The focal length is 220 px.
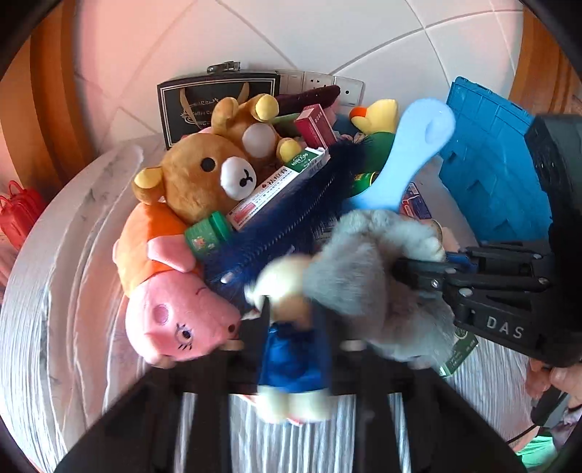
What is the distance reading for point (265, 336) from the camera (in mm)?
86

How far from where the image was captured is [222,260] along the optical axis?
7.70 inches

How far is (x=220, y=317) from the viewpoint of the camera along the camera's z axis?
0.171 m

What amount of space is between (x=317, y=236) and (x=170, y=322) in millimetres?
160

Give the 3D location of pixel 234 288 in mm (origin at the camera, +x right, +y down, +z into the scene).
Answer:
(-48, 37, 187)

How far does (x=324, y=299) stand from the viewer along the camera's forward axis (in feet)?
0.394

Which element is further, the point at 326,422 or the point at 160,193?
the point at 160,193

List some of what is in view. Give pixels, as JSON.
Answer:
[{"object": "white table", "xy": [54, 291]}]

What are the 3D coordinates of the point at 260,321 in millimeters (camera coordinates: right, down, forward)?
(-13, 34, 96)

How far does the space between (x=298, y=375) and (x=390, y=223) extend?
133mm

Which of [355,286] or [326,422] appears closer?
[355,286]

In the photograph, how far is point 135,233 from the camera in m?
0.189

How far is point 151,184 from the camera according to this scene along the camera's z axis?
18.4 cm

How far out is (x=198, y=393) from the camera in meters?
0.053

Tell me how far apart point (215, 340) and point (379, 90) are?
0.690m

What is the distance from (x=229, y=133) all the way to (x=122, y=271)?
0.628ft

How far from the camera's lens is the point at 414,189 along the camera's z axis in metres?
0.329

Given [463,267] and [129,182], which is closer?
[463,267]
